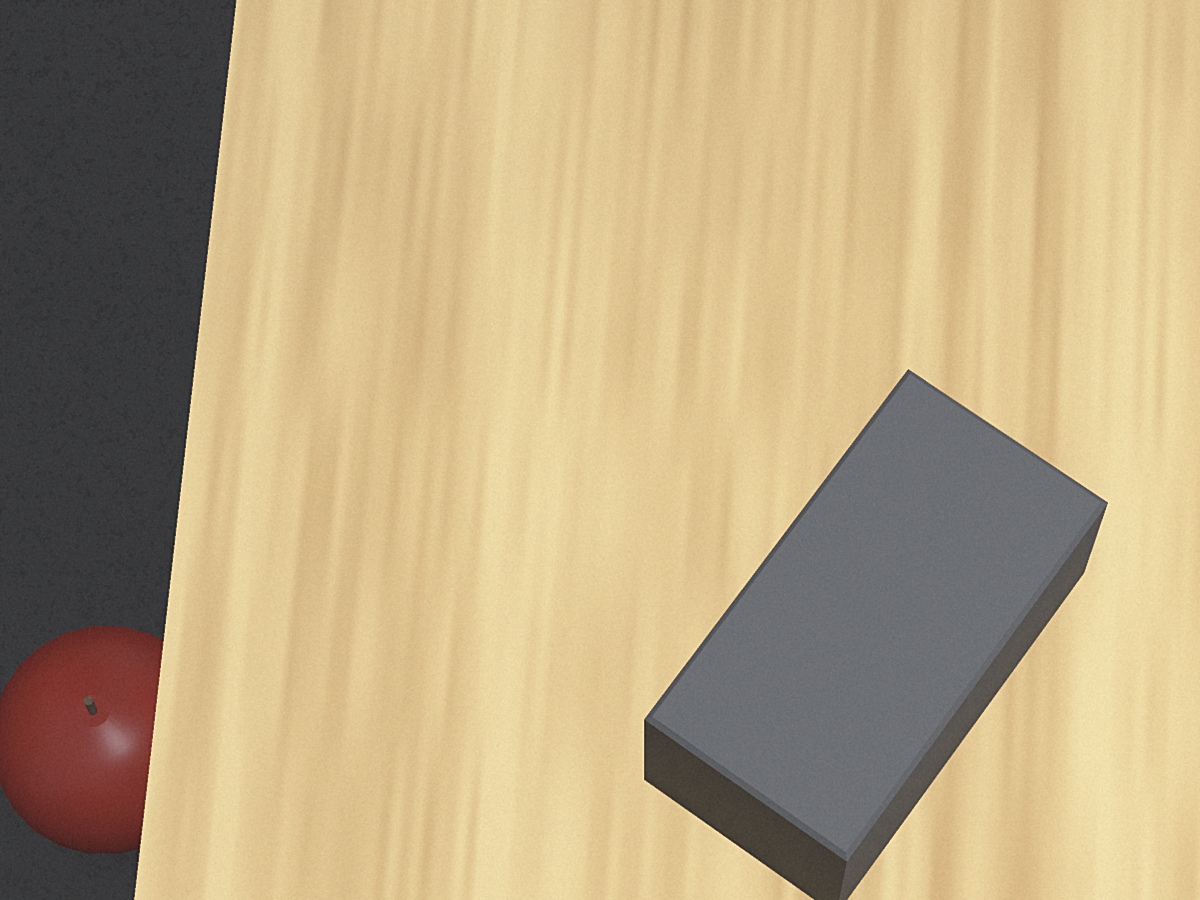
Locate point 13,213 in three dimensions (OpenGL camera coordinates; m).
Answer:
(-0.176, 0.071, -1.202)

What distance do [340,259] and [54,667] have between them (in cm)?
51.2

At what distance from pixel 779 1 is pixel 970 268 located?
53 millimetres

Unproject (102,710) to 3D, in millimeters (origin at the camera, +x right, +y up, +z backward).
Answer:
(-135, -71, -1089)

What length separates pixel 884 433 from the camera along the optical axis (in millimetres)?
560

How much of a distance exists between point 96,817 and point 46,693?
0.036 metres

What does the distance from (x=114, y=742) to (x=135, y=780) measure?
0.039 ft

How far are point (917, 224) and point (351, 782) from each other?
0.396 feet

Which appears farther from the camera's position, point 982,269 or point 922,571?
point 982,269

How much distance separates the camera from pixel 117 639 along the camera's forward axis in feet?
3.625

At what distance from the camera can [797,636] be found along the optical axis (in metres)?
0.550

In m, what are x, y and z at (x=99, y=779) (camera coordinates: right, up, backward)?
(-0.136, -0.089, -1.087)

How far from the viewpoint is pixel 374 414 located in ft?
1.959

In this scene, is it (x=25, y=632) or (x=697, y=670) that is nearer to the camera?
(x=697, y=670)

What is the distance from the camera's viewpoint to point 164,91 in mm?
1215

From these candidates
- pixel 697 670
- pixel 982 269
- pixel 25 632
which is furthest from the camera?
pixel 25 632

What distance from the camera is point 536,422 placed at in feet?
1.957

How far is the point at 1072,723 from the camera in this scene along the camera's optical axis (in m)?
0.580

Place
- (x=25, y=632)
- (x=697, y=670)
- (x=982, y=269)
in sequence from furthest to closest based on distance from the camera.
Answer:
(x=25, y=632)
(x=982, y=269)
(x=697, y=670)

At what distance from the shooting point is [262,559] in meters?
0.590

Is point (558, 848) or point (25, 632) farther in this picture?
point (25, 632)

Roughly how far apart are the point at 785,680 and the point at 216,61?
0.702m

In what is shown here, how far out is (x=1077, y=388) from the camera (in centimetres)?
59.7
